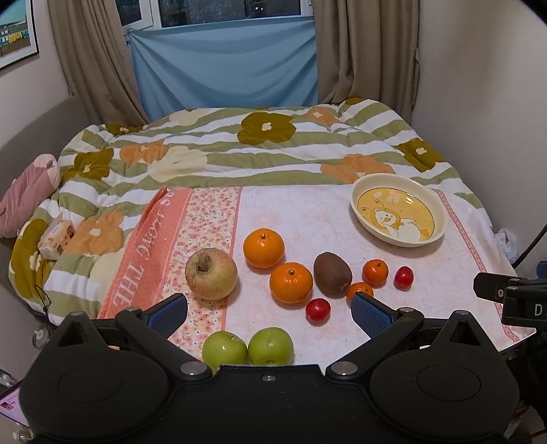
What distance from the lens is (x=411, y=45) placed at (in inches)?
39.14

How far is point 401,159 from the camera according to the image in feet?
2.89

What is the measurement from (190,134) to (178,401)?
124.9 cm

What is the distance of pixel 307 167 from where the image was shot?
2.895 ft

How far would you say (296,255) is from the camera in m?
0.40

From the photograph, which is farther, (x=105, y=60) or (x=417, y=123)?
(x=417, y=123)

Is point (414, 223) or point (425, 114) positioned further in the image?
point (425, 114)

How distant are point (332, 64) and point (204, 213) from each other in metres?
1.21

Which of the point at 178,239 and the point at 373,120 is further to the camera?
the point at 373,120

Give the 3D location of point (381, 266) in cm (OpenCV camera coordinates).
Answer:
(16.3, 4.3, 34.4)

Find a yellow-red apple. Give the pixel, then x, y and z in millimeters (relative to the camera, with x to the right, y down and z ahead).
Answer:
(211, 274), at (-74, 48, 320)

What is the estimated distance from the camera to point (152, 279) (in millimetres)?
372

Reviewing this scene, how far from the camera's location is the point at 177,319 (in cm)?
13.0

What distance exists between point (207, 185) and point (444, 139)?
1.25m

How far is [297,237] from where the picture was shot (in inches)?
16.89

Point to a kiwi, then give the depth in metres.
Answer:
(332, 272), 0.338 metres

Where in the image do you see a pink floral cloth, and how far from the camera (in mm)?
(308, 219), 459 mm

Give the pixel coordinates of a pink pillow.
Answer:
(24, 195)

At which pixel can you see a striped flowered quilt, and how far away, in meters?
(239, 150), 0.988 meters

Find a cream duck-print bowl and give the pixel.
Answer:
(441, 219)

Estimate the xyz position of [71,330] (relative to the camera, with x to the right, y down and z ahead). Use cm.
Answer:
(-7.7, 3.6, 7.2)

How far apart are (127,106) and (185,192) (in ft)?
4.08

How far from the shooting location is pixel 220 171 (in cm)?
91.5
